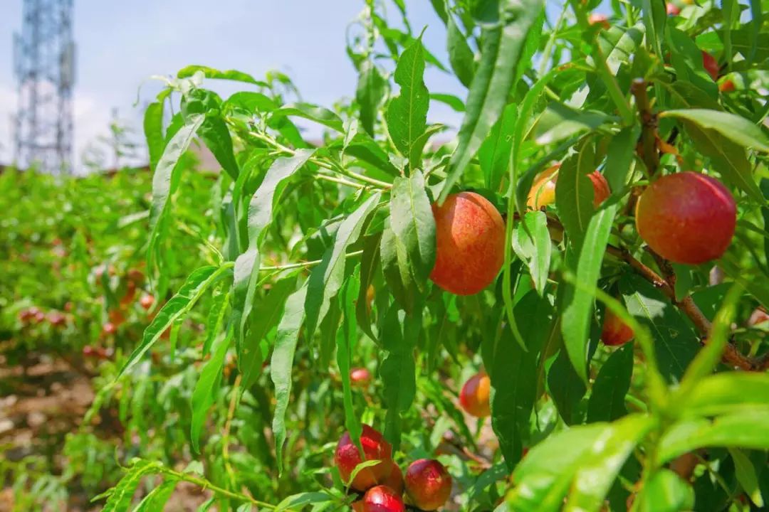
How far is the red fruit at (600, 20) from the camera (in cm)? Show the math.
Edges: (588, 20), (610, 25)
Real size ≈ 4.2 cm
Size in pixels = sqrt((610 - 588)^2 + (25 - 20)^2) = 23 px
Focal length ≈ 620 px
Depth = focal length * real size / size in pixels = 620 * 4.2 / 23 = 113.2 cm
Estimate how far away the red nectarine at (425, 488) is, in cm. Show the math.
Edges: (428, 459), (428, 511)
Real size ≈ 7.6 cm
Size in pixels = 511 - 459 = 52 px
Depth = focal length * real size / size in pixels = 620 * 7.6 / 52 = 90.6 cm
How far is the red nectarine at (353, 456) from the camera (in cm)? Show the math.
Edges: (363, 424), (363, 491)
Real size ≈ 9.0 cm
Size in pixels = 491 - 424 = 67 px
Depth = focal length * real size / size in pixels = 620 * 9.0 / 67 = 83.3 cm
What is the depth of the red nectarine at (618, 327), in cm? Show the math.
Edges: (608, 309), (608, 346)
Real size ≈ 4.1 cm
Size in pixels = 346 - 309 = 37 px
Depth = focal length * real size / size in pixels = 620 * 4.1 / 37 = 68.7 cm
